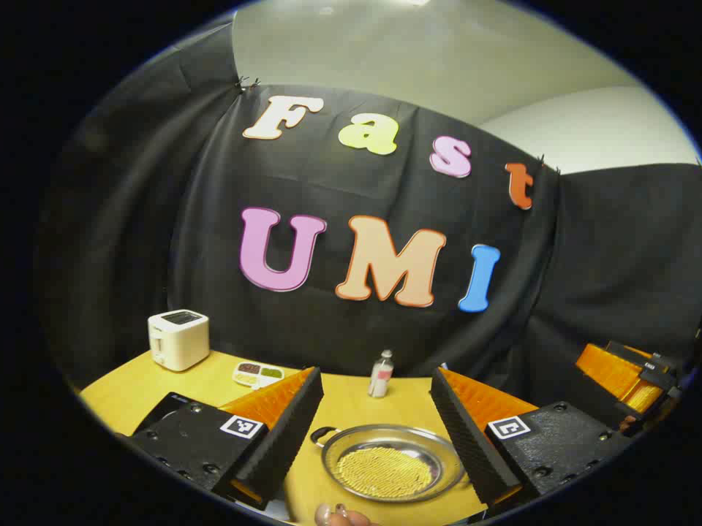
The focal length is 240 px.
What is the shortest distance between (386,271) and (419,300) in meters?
0.151

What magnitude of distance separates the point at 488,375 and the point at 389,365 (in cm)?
49.5

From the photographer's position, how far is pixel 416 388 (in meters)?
0.724

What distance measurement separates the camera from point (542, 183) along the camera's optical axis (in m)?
0.680

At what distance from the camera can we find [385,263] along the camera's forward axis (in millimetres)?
703

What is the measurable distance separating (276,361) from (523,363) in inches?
36.62

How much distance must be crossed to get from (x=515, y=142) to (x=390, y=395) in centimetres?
153.1

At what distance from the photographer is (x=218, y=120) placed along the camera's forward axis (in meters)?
0.694

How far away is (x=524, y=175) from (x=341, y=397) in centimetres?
117.5

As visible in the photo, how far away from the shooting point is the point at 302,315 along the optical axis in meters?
0.714

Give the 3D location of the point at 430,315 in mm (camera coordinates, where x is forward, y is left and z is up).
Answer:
(714, -257, -195)

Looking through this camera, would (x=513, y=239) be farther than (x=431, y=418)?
Yes

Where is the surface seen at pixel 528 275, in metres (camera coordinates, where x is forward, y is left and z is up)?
(0.672, -0.640, -0.047)

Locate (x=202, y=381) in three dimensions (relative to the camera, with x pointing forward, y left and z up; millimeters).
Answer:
(509, 462, -392)

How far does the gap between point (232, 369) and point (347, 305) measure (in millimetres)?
478

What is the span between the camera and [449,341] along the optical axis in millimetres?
745

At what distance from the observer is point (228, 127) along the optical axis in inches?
28.34

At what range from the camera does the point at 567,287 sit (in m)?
0.561

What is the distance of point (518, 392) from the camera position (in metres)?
0.605
